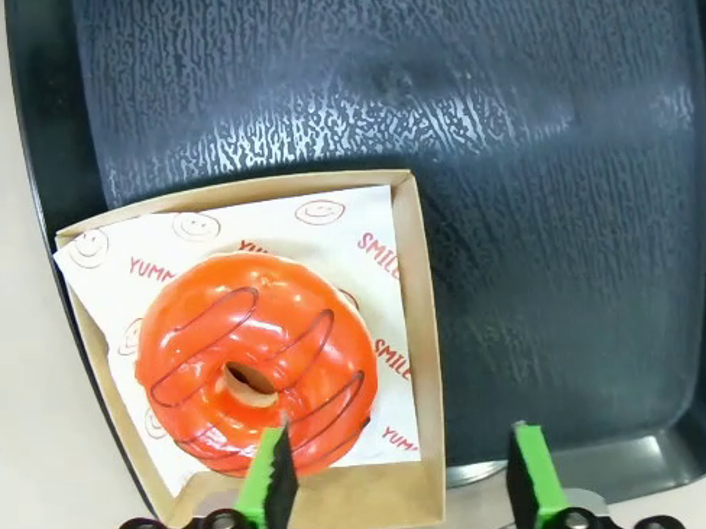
Of the two, pixel (298, 266) and pixel (686, 510), the farther is pixel (686, 510).
Between pixel (635, 409) and pixel (167, 55), the lens is nearest to pixel (167, 55).
Seen from the camera, pixel (83, 107) lies at a depth of 7.5in.
Pixel (227, 156) has a depth from the camera of 7.6in.
The distance separating pixel (167, 55) and pixel (298, 266) is roughly 3.9in.
The 3D distance between pixel (83, 107) and pixel (227, 156) comes to 2.7in.
